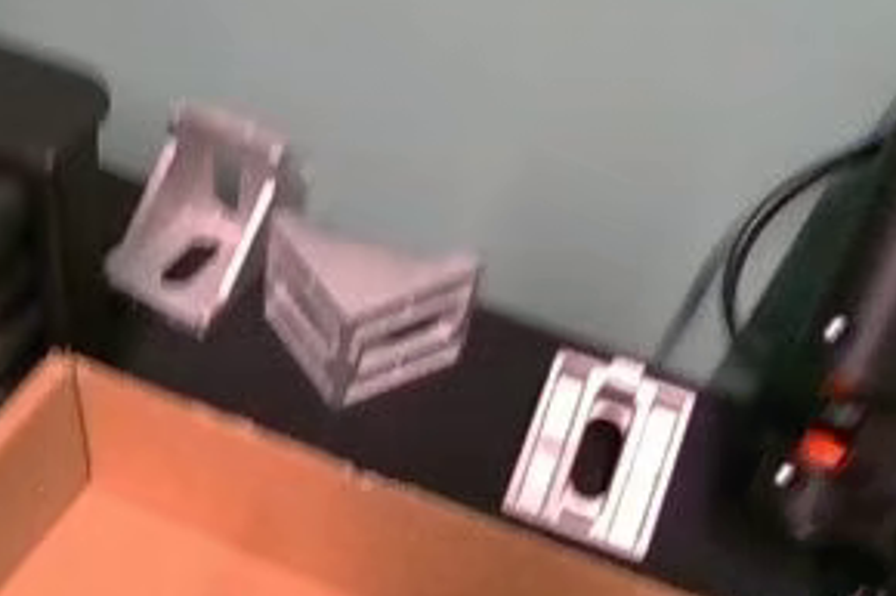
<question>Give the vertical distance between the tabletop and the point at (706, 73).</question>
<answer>It's 7.4 cm up.</answer>
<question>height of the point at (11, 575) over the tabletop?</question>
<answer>Its height is 0.0 cm.</answer>
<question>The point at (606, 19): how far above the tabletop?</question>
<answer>Its height is 7.9 cm.</answer>
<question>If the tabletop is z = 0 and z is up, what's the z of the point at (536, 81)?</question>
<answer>Its height is 5.7 cm.</answer>
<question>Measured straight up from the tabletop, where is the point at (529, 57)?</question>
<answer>Its height is 6.2 cm.</answer>
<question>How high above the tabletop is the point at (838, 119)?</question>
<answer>It's 7.4 cm up.</answer>
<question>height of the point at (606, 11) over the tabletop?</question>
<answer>It's 8.0 cm up.</answer>
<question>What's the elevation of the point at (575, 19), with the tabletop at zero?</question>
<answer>It's 7.6 cm up.</answer>
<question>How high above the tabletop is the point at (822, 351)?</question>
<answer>Its height is 5.6 cm.</answer>
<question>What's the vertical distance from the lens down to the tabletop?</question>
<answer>The camera is at 23.2 cm.</answer>
